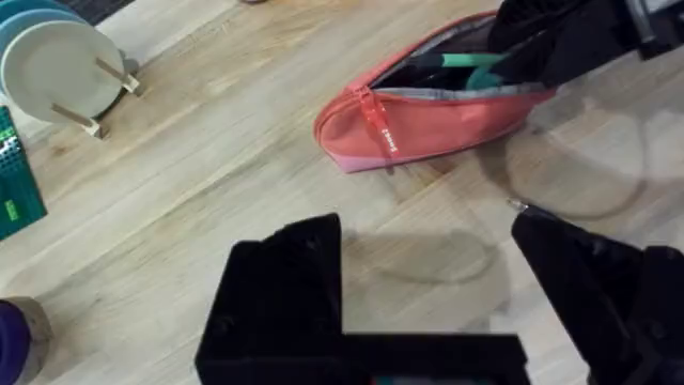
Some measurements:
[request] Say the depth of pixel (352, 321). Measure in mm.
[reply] Looks like 403 millimeters.
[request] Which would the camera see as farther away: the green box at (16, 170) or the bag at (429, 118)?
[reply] The green box is farther.
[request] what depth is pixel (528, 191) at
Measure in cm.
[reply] Looks like 40.5 centimeters.
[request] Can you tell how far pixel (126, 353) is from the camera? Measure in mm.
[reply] I'd estimate 425 millimeters.
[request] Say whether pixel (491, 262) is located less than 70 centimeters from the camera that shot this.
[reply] yes
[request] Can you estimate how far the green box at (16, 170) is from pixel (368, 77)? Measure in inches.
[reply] They're about 17.5 inches apart.
